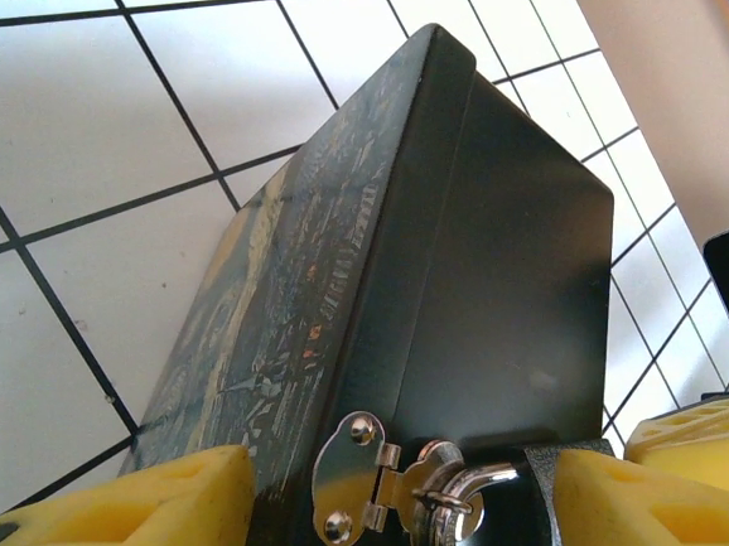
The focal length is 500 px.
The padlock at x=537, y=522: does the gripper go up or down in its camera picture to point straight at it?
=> Down
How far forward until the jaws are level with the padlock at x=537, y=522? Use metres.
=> 0.008 m
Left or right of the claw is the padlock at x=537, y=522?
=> Right
